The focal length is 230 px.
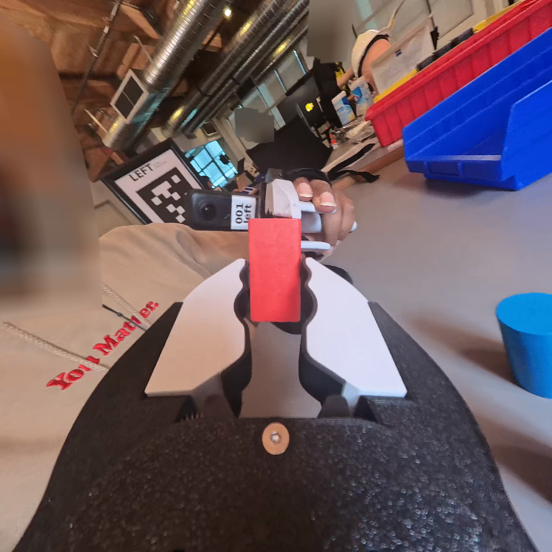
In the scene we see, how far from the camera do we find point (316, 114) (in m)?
4.367

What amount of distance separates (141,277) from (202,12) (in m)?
3.871

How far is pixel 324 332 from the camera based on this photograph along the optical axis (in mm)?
80

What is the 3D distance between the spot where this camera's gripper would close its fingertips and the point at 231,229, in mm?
153

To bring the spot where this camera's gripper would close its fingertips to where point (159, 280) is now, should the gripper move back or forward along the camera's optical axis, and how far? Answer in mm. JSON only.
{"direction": "forward", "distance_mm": 225}

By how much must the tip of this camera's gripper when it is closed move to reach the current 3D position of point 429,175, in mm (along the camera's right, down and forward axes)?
(266, -166, 257)

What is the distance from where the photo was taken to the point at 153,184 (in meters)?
0.664

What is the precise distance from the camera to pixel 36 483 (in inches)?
7.70

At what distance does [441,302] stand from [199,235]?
1.328ft

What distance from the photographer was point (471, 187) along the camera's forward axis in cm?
34.0

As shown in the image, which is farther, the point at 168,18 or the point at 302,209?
the point at 168,18

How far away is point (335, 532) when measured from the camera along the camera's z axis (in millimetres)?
38

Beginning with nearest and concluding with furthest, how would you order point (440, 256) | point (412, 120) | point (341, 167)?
point (440, 256) → point (412, 120) → point (341, 167)

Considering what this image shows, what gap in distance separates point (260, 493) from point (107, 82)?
534.1 cm

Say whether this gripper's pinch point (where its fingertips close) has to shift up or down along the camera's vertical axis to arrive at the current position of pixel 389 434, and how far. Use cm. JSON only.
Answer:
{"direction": "down", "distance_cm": 4.3}

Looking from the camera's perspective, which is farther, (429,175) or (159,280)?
(429,175)

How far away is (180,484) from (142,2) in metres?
4.924

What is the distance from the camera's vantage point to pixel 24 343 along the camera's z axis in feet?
0.778

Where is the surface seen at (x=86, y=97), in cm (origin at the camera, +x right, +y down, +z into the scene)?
(-281.5, -265.7, 343.9)

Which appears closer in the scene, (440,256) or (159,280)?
(440,256)

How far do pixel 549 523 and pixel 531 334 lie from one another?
3.41 inches

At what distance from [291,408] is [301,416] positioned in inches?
0.59

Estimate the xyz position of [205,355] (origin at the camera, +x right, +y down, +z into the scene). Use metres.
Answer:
(-0.022, 0.025, 0.072)

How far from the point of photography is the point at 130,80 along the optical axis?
3.224m

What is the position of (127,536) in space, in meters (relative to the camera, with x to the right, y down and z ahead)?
(-0.024, 0.043, 0.038)

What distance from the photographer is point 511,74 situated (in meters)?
0.380

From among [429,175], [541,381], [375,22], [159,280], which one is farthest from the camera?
[375,22]
